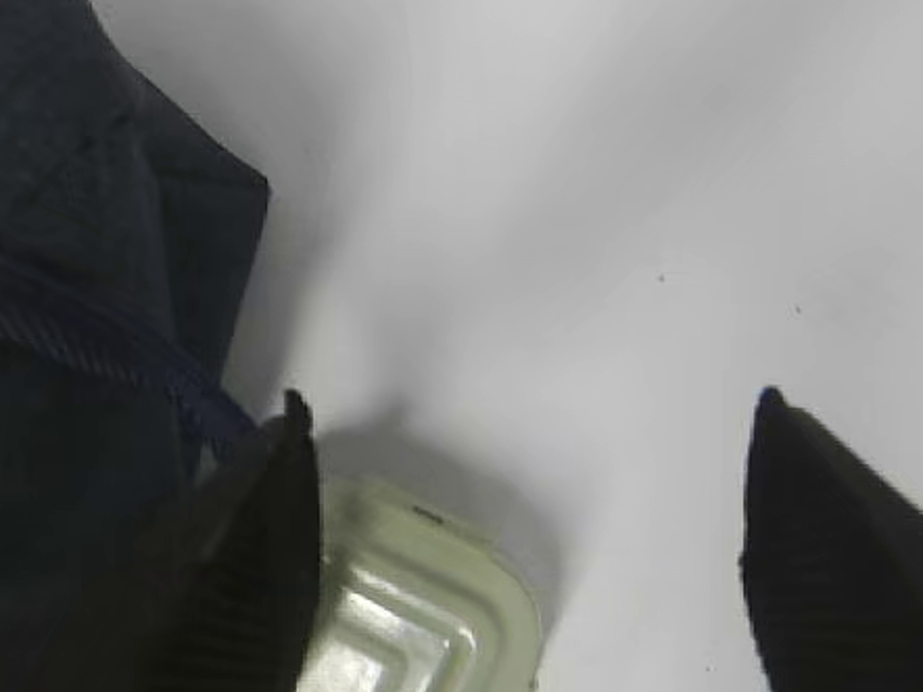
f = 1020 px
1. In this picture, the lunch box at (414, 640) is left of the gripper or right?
left
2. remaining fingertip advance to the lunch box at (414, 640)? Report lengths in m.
0.119m
